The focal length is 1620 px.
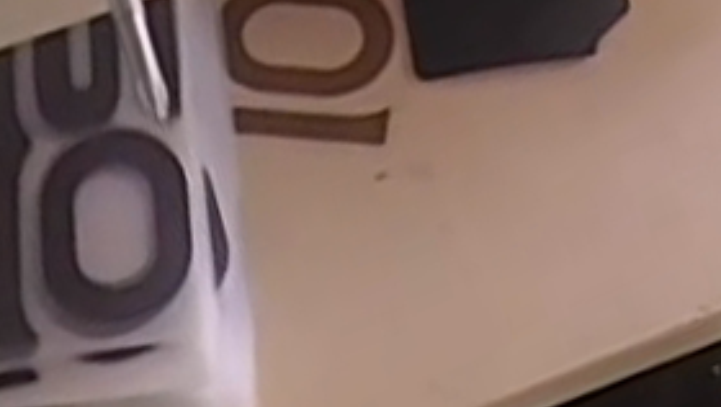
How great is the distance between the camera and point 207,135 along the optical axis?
0.580 metres

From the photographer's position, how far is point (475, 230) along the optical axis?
22.93 inches

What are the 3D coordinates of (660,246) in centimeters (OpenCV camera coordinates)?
(10.7, 1.5, 57.2)

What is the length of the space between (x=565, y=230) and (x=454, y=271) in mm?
43

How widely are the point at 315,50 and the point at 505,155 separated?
0.084 m

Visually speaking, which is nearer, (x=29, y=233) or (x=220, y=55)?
(x=29, y=233)

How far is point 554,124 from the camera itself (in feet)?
1.952

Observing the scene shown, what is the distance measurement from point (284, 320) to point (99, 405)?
0.070 meters

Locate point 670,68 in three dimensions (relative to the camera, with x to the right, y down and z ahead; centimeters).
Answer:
(11.6, -5.1, 59.9)

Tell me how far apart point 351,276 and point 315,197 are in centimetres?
3.4

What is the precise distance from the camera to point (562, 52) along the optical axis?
60.4 centimetres

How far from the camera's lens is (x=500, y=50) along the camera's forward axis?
0.607 meters

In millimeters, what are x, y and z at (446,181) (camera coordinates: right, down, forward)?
(32, -8, 590)

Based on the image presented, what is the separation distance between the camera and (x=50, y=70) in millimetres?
577

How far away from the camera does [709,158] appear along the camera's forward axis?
0.583m

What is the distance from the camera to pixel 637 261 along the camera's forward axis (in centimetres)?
57.2

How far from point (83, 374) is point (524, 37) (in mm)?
205

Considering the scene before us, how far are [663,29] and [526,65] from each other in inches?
2.12

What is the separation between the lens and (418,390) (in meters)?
0.568

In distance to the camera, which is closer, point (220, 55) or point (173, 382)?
point (173, 382)
